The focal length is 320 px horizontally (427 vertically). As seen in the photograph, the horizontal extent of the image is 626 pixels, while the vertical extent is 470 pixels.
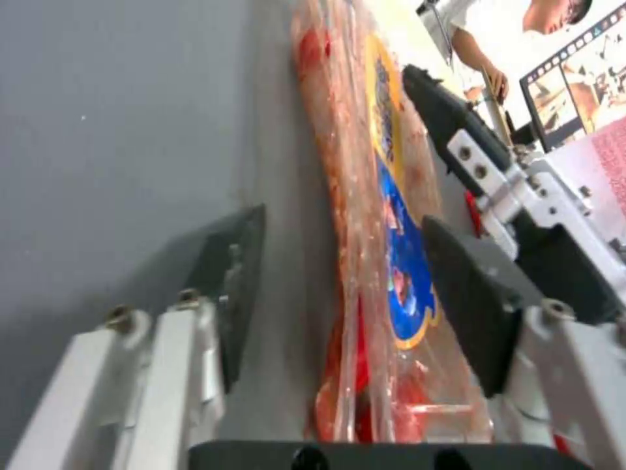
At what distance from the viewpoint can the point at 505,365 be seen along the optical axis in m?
0.08

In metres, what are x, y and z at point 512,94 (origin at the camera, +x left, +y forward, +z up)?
(-0.926, 1.448, 0.489)

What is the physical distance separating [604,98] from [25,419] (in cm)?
166.3

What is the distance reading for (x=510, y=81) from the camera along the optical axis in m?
1.48

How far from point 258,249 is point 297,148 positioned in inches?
2.77

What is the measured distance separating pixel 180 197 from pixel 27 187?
41 millimetres

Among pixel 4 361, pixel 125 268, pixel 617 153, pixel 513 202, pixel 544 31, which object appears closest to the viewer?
pixel 4 361

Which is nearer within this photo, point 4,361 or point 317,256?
point 4,361

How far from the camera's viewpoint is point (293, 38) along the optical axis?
197 millimetres

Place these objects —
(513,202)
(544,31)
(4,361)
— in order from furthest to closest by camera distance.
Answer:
(544,31), (513,202), (4,361)

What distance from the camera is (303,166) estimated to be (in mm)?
171

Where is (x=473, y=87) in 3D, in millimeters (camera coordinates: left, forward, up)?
(-850, 1662, 592)

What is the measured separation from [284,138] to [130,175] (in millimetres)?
82

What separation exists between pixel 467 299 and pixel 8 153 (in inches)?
5.08

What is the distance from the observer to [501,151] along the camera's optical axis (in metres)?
0.15

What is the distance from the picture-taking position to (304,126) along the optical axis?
7.17 inches

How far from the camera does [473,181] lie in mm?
155

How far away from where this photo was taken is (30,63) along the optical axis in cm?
8.8

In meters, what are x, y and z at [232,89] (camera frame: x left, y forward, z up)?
(0.037, 0.146, 0.051)

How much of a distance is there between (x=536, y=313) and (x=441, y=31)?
2069mm

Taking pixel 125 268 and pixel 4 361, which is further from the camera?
pixel 125 268

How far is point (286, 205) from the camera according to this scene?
0.15 meters

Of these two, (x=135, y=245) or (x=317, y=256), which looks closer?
(x=135, y=245)
